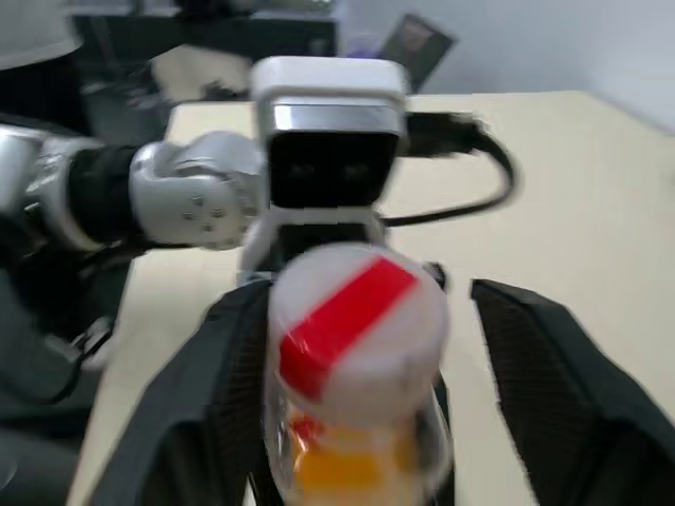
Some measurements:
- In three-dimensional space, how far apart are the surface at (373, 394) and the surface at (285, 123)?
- 79 millimetres.
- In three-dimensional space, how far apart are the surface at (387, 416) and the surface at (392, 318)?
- 20 millimetres.
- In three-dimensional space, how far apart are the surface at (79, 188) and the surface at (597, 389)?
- 260 millimetres.
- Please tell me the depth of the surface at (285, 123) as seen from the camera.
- 119 millimetres.
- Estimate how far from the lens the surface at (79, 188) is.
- 235 millimetres.
